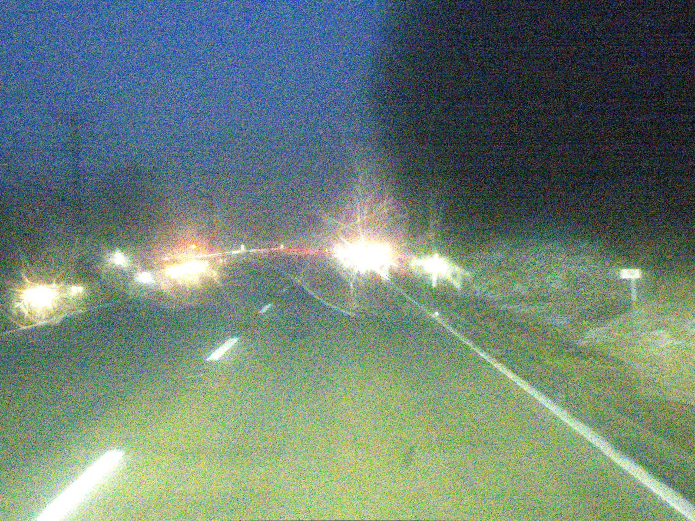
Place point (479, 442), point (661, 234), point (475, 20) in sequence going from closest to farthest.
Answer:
point (479, 442)
point (661, 234)
point (475, 20)

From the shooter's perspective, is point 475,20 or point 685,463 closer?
point 685,463

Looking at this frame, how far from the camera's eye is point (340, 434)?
37.7 ft

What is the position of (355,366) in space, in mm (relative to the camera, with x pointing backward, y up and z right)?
(-17329, -1228, 95)

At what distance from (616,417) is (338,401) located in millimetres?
2568

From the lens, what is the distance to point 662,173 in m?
31.3

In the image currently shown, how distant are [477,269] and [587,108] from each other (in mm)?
6309

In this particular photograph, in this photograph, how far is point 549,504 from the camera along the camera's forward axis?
8.54 meters

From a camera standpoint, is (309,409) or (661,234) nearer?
(309,409)

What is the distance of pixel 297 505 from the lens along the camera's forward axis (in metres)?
8.40

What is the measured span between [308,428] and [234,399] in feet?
7.11

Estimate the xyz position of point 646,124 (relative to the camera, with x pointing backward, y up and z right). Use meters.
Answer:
(-31.40, 2.85, 6.30)

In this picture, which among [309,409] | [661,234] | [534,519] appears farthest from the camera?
[661,234]

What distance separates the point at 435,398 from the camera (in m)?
14.1

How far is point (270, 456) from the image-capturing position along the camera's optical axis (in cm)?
1034

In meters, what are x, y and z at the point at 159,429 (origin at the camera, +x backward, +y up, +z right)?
(-11.59, -1.31, -1.47)

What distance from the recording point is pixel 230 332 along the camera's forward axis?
2359cm

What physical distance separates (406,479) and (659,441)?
7.29ft

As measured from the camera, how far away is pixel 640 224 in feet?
113

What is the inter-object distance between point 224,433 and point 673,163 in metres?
21.0

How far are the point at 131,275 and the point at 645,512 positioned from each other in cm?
3495

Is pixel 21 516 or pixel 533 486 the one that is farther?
pixel 533 486

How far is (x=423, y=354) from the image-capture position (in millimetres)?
19138
